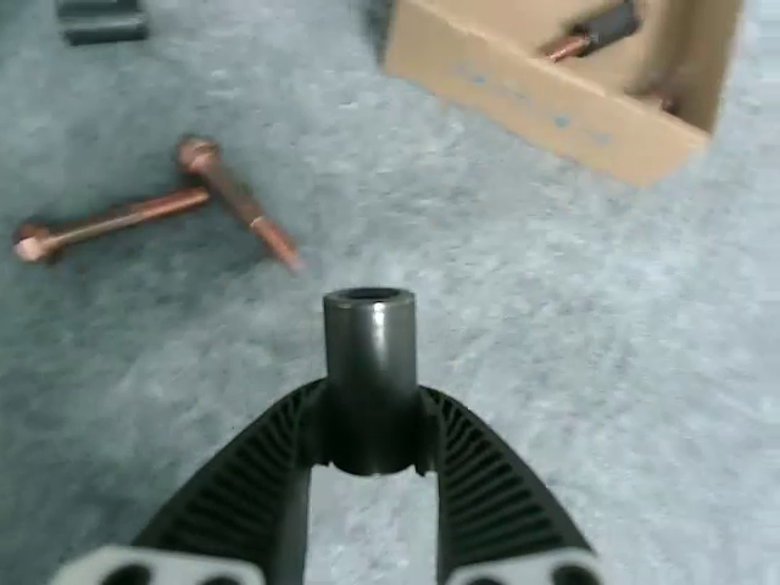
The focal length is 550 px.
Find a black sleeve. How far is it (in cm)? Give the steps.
Location: (368, 347)
Edge pixels: (377, 288), (377, 473)
Size in the image = 473 − 288 = 185 px
Physical size ≈ 3.7 cm
Distance from the camera = focal length × physical size ÷ size in the image = 550 × 3.7 ÷ 185 = 11.0 cm
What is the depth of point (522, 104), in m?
0.263
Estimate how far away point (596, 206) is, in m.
0.286
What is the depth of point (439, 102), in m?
0.283
